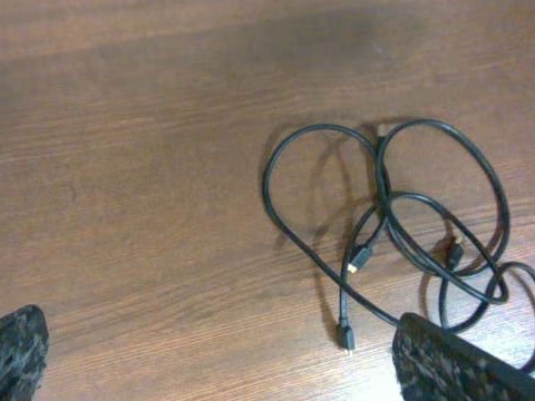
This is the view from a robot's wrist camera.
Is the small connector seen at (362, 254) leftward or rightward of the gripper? Right
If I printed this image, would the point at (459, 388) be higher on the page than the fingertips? No
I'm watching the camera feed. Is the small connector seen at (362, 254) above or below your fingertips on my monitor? Above
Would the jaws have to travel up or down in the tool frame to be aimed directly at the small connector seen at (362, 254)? Down
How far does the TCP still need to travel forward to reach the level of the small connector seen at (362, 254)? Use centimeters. Around 20.6 cm
